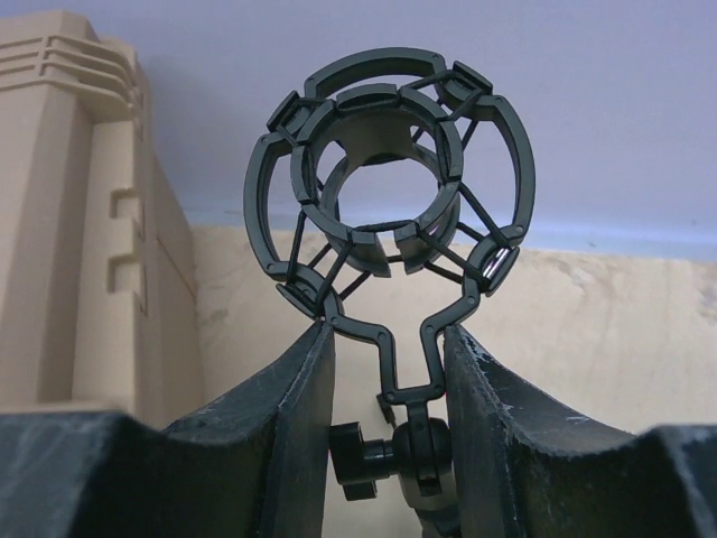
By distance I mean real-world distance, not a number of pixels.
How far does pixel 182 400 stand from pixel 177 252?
13.9 centimetres

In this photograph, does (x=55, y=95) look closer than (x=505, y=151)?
Yes

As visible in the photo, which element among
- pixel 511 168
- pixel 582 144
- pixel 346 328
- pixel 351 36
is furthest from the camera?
pixel 511 168

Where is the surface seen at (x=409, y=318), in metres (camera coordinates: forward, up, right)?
(0.409, -0.042, 0.044)

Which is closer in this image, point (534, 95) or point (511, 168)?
point (534, 95)

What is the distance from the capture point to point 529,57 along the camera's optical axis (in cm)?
34.0

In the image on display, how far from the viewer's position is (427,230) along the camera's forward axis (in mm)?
141

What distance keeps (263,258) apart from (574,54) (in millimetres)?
293

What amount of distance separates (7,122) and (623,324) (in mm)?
426

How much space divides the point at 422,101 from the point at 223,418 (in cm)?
10.5

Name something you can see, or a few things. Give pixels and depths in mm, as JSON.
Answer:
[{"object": "black shock mount", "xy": [261, 207], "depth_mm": 161}]

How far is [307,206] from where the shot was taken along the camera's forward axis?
0.486 feet

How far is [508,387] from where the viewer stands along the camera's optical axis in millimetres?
89

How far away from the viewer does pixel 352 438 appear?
12.3 cm

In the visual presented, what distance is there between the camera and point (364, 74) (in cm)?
16.4

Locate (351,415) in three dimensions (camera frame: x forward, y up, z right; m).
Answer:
(0.363, -0.109, -0.005)

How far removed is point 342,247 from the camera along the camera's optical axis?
148mm

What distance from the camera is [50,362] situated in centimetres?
17.8
